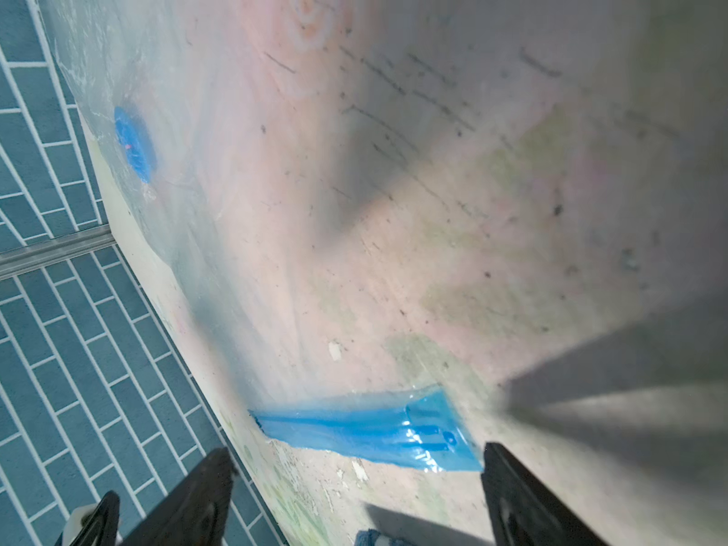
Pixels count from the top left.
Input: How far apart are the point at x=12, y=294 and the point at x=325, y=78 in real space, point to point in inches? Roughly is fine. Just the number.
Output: 31
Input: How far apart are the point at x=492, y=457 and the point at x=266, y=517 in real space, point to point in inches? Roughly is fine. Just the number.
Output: 28
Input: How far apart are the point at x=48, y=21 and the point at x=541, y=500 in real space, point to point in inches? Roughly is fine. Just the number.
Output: 21
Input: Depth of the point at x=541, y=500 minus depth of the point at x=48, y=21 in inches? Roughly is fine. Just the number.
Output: -9
